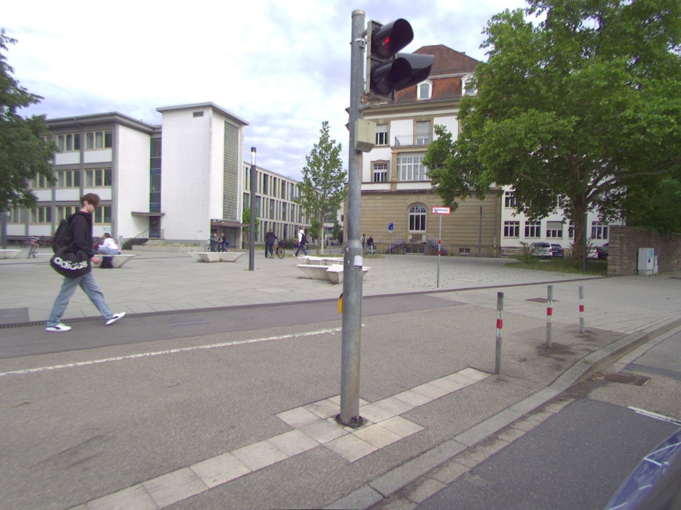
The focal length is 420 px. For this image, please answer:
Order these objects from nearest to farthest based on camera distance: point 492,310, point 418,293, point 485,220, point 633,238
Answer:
point 492,310, point 418,293, point 633,238, point 485,220

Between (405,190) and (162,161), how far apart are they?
75.9ft

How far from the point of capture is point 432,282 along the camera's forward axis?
13812 millimetres

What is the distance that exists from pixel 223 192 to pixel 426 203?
63.7 ft

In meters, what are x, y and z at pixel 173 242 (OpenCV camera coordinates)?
(-15.61, -1.14, 38.51)

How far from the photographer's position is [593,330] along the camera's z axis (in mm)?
7323

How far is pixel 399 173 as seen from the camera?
44035 millimetres

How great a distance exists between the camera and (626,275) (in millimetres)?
20261

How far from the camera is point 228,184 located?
41107 mm

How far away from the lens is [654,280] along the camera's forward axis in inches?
717

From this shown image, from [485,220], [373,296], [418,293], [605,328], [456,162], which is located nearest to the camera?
[605,328]

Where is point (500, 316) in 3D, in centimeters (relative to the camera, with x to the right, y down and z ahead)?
(306, 114, 832)

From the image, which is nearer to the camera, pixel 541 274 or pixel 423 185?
pixel 541 274

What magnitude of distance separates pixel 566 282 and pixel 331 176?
17.0 metres

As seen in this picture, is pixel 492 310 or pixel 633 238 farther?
pixel 633 238

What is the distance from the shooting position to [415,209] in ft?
134

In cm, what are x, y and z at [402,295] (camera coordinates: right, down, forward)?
(150, 95, 1054)

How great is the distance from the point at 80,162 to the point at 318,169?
22921 millimetres

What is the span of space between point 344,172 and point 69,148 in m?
26.7

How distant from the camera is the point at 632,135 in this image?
18.9m

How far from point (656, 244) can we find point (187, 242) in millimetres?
34153

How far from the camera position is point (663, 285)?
54.4ft

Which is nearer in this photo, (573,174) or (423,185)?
(573,174)
